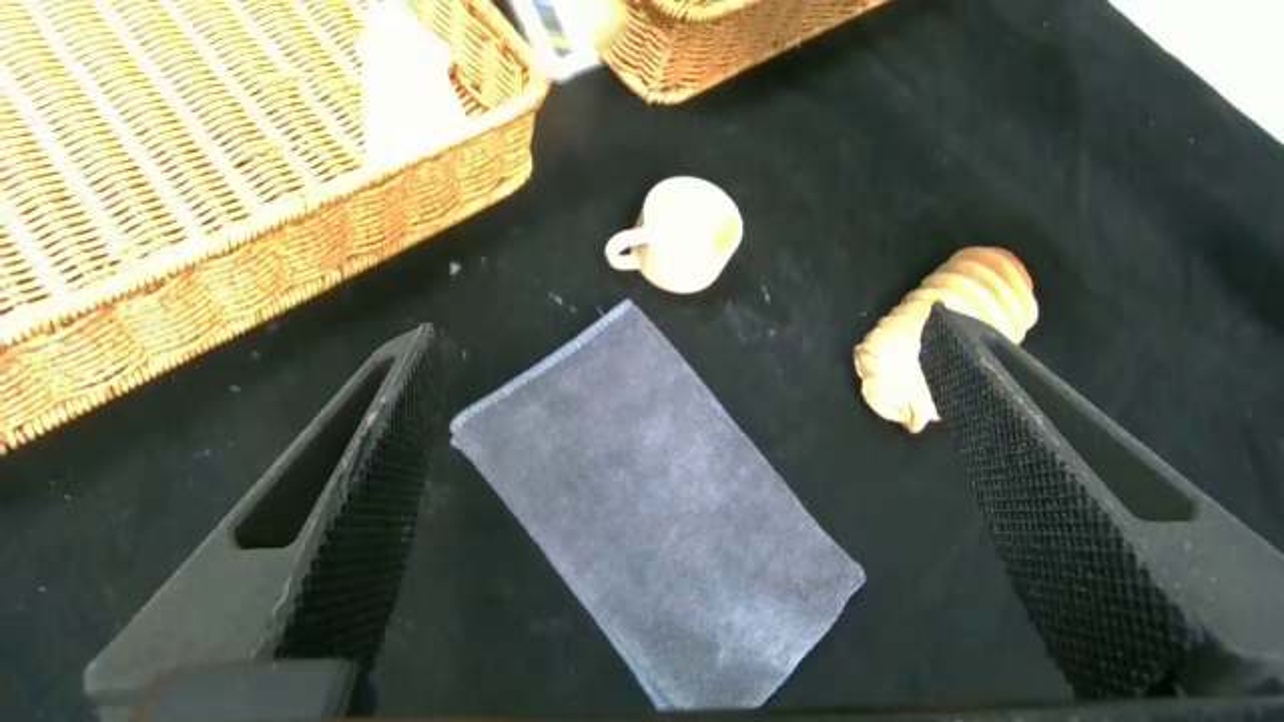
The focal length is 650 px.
Q: Is the grey cloth more than 160 mm wide, edge to edge? Format: JSON
A: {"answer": false}
Q: How big is the grey cloth along its longest side? Give it in millimetres. Format: JSON
A: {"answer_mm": 178}
Q: What's the distance to the ridged bread roll from the camera position? Give it in millimetres. Format: JSON
A: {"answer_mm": 377}
Q: What's the distance to the grey cloth from the camera position? Give it in millimetres. Format: JSON
A: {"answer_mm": 288}
